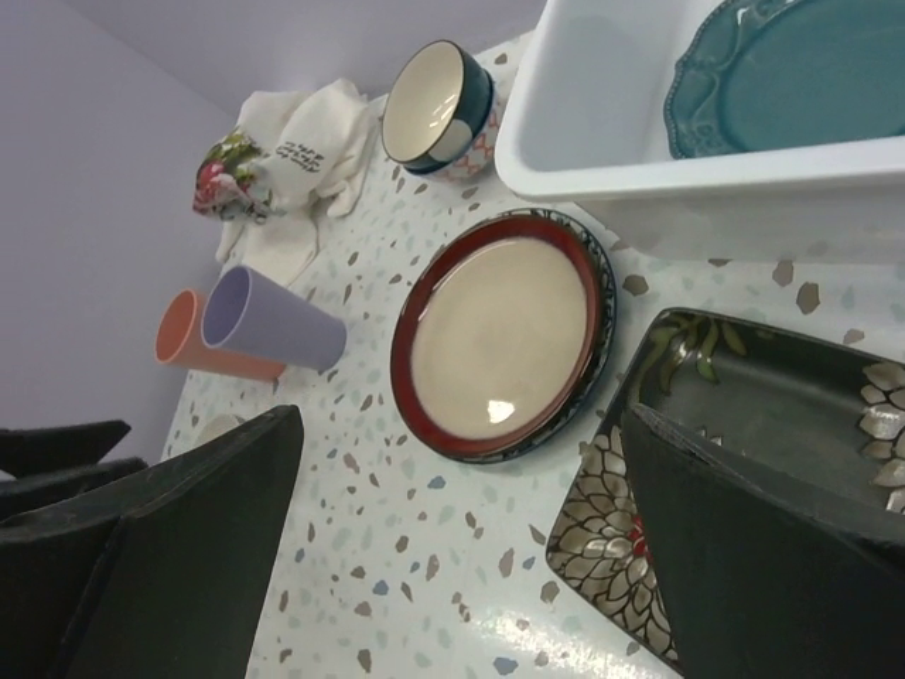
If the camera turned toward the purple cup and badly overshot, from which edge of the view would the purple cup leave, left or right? right
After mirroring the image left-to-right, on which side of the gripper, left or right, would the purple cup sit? right
